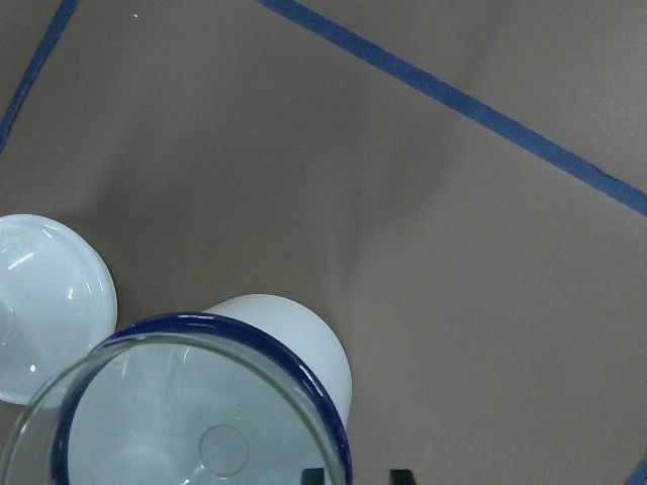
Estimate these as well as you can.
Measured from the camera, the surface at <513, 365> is 24.2 cm away.
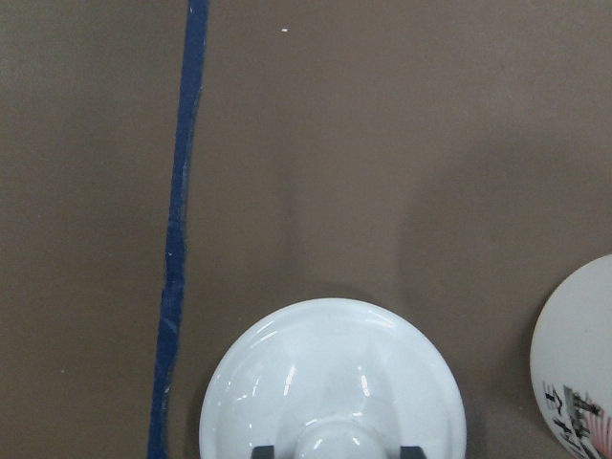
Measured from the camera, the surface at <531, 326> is 19.6 cm away.
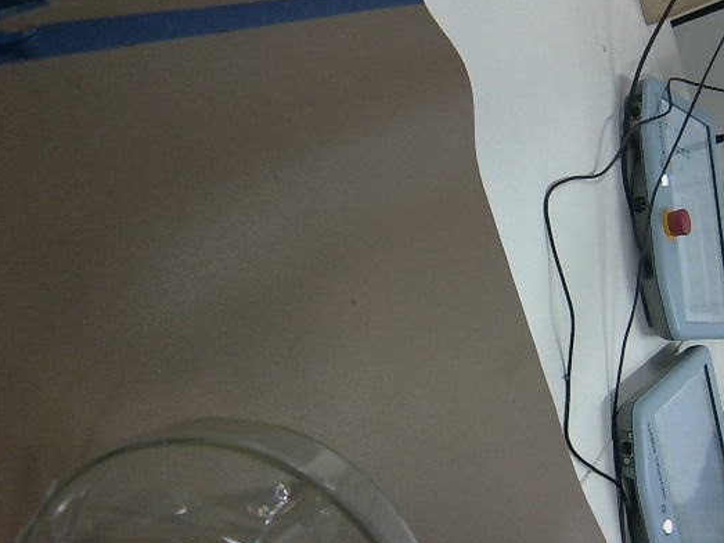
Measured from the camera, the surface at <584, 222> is 62.7 cm away.
